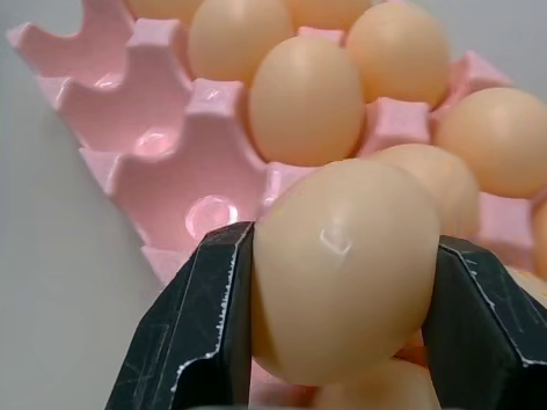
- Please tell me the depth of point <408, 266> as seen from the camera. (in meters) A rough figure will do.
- 0.08 m
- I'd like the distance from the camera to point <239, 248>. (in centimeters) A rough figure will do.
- 8 cm
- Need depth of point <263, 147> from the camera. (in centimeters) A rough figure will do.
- 16 cm
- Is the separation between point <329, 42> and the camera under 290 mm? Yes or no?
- Yes
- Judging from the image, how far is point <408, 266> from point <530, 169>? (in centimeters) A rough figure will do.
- 9 cm
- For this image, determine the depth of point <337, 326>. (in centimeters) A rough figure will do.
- 8 cm
